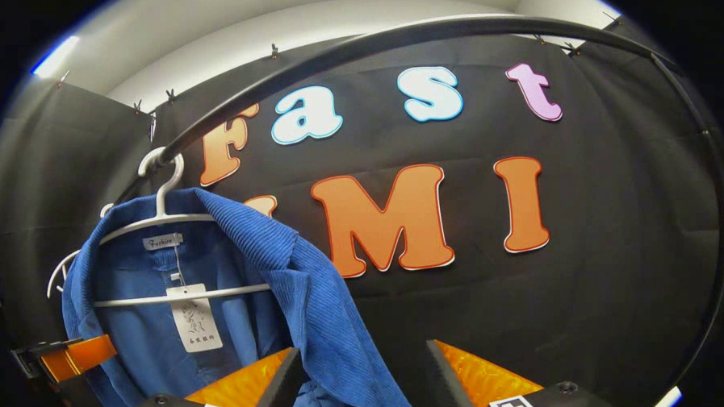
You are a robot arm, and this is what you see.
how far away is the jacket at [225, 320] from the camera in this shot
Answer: about 231 mm
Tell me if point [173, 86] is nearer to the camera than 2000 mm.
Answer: yes
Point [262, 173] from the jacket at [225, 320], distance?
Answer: about 598 mm
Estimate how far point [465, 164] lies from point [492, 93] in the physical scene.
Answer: about 324 mm
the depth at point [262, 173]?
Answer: about 752 mm
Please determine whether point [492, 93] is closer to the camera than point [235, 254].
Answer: no
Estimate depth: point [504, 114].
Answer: about 683 mm
